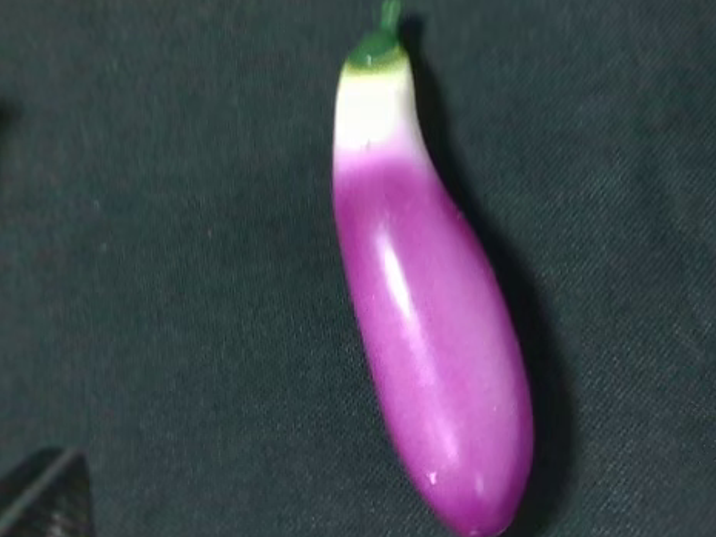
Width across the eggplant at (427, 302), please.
Roughly 47mm.
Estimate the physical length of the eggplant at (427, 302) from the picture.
Roughly 184mm.
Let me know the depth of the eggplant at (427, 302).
Roughly 298mm.
